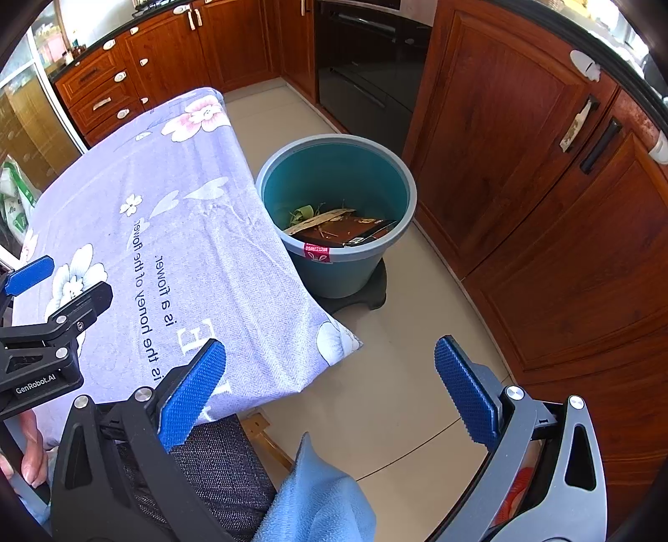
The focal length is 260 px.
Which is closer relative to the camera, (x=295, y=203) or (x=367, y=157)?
(x=367, y=157)

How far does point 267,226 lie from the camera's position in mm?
255

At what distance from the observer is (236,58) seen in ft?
3.22

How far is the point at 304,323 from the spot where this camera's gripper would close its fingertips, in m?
0.09

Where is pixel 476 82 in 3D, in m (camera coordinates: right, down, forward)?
(0.271, -0.346, 0.324)

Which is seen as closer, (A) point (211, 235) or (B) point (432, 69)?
(A) point (211, 235)

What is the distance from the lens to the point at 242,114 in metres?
1.15

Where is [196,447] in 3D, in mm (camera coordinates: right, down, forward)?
(-141, 188, 193)

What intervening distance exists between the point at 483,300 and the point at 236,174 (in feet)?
2.12

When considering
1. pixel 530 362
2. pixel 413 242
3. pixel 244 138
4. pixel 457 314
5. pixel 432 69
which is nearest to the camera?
pixel 432 69

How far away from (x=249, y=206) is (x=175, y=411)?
0.24m

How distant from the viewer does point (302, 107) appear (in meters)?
1.16

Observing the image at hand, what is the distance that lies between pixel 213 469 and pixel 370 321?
23.13 inches

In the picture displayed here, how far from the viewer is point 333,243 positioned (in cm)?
36.9

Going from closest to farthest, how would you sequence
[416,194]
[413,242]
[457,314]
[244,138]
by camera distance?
[416,194], [457,314], [413,242], [244,138]

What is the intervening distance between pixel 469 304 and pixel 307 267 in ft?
2.00

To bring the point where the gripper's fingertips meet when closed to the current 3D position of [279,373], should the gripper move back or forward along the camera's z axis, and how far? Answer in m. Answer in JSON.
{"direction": "forward", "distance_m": 0.060}

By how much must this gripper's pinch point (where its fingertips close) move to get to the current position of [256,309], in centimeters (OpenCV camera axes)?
(-6.6, 0.0, 8.9)

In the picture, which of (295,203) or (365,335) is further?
(365,335)

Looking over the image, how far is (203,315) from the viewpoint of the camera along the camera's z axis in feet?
0.70

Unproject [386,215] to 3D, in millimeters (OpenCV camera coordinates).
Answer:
(105, -99, 464)

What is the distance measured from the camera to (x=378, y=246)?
1.012 feet

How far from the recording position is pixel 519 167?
0.34m

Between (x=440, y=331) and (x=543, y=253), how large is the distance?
16.04 inches

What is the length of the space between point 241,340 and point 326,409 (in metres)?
0.52

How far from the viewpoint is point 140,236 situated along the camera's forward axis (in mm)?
251

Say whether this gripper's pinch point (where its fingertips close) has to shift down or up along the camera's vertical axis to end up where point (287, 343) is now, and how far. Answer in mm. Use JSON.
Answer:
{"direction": "down", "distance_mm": 25}
